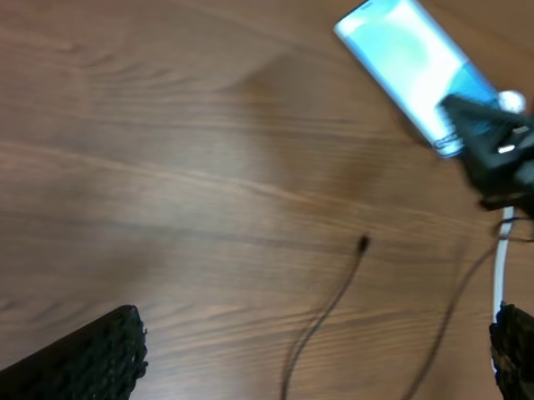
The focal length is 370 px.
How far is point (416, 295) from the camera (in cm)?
60.0
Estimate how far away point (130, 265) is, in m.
0.421
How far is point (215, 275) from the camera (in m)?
0.462
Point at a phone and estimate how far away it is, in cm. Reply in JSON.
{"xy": [413, 60], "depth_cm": 31.7}
